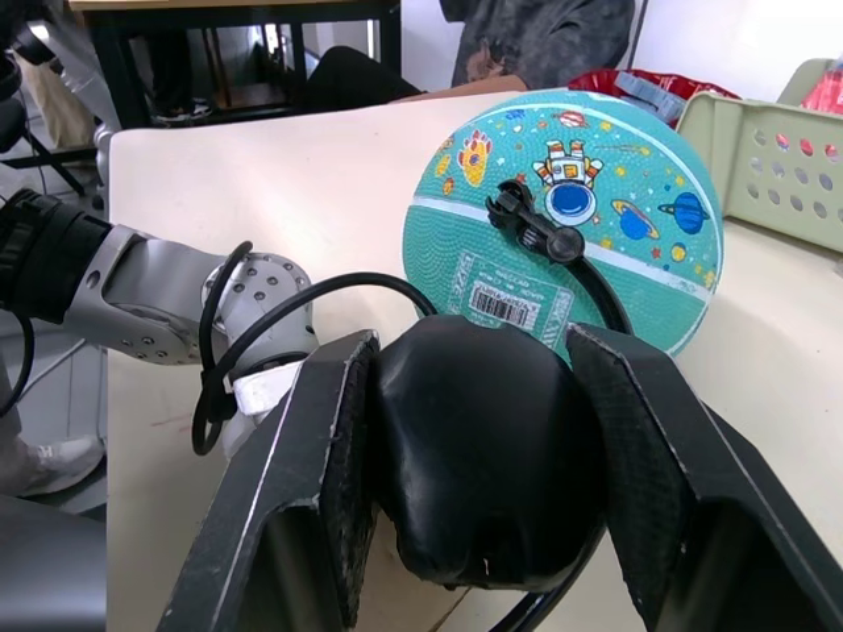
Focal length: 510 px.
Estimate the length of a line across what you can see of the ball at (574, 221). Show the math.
Real size ≈ 15.4 cm
Endpoints: (426, 168), (720, 274)
Size in the image = sqrt((720 - 426)^2 + (274 - 168)^2) = 313 px
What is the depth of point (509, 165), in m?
0.233
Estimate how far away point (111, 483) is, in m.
0.249
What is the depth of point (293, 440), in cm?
6.3
